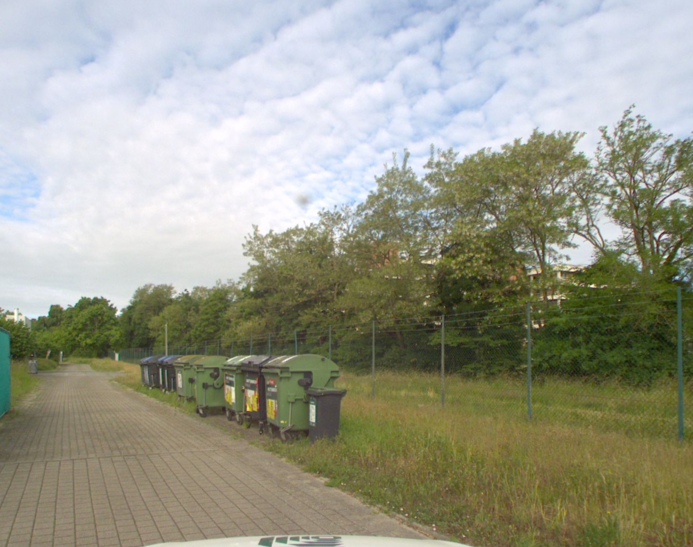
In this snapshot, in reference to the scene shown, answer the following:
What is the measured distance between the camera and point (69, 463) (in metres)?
5.89

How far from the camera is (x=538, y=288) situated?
24.4m

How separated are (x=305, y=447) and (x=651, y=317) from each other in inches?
646

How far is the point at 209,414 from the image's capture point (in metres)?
11.5

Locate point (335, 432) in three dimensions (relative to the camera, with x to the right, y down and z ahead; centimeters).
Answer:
(-20, 235, 740)

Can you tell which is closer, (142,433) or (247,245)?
(142,433)

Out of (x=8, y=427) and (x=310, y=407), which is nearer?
(x=310, y=407)

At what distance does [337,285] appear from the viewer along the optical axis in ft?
153

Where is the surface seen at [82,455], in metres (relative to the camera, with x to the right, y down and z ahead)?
(-3.71, 2.49, 6.50)

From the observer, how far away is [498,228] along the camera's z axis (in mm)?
26286

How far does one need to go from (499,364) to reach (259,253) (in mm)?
31189

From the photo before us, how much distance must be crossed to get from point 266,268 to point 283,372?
45.2m

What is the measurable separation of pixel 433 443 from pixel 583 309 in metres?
19.5

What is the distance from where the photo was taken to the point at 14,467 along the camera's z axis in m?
5.67

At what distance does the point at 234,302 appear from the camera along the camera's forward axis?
7599 centimetres

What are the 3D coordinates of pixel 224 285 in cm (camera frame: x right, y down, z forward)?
(-1870, 174, 7533)

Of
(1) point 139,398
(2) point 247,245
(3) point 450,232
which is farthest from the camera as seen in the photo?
(2) point 247,245

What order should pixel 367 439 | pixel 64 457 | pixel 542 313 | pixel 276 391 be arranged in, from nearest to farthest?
pixel 64 457 < pixel 367 439 < pixel 276 391 < pixel 542 313

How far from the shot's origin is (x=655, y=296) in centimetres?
2267

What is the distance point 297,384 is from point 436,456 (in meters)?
2.89

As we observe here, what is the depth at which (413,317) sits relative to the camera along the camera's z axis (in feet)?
102

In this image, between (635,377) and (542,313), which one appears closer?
(635,377)

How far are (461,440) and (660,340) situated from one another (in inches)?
779
